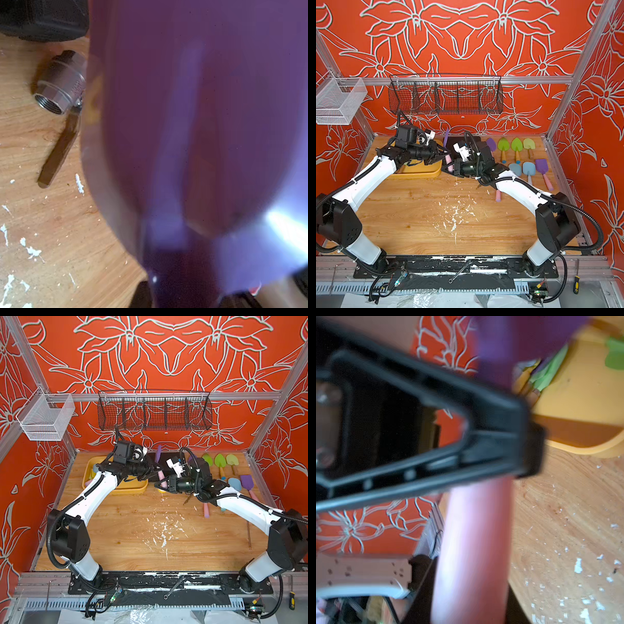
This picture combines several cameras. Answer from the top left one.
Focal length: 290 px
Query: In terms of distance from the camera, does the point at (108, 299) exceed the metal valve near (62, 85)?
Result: Yes.
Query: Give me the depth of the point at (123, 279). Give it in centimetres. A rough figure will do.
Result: I'd estimate 49 cm.
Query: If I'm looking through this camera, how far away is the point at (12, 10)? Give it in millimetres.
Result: 263 mm from the camera.
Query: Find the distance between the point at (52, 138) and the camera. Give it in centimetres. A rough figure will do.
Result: Looks like 36 cm.
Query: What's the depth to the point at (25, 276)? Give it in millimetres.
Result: 347 mm, roughly.
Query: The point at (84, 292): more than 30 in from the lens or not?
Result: No.
